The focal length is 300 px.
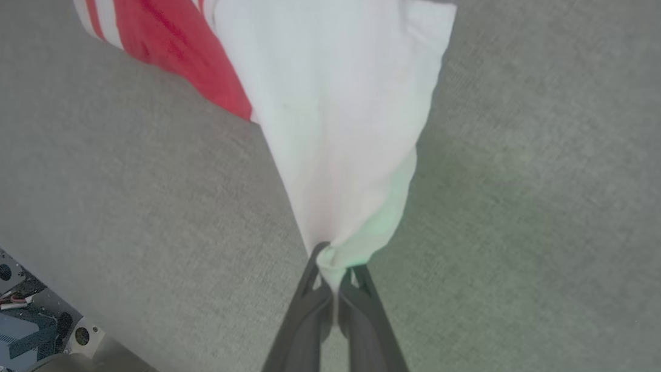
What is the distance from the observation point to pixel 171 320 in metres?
0.168

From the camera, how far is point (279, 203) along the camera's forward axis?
0.148m

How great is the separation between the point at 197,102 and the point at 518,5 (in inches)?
5.90

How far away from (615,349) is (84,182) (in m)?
0.283

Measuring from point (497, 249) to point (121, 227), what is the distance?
0.641 ft

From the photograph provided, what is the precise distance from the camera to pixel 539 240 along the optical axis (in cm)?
13.3

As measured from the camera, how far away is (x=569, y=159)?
128 millimetres

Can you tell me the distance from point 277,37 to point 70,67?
0.418 ft

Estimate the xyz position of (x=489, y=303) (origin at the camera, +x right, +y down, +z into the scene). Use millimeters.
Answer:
(75, 56, 139)

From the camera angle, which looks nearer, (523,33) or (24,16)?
(523,33)

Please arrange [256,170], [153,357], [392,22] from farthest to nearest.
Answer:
[153,357], [256,170], [392,22]

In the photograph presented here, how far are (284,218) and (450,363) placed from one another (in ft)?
0.358

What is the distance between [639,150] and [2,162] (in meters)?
0.338

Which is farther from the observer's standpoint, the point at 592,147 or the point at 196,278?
the point at 196,278

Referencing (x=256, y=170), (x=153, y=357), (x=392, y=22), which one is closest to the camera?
(x=392, y=22)

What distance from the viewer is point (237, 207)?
0.152 metres

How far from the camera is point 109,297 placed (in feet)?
0.571

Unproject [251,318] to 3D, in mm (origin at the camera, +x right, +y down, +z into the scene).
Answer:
(-42, 71, 159)

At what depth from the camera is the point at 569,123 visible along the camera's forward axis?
127mm

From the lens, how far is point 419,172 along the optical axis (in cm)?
13.7

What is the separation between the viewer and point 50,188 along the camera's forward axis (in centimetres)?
17.2

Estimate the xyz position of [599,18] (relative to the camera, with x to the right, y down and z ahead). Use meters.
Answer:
(0.113, -0.071, 0.124)

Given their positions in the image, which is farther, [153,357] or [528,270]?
[153,357]
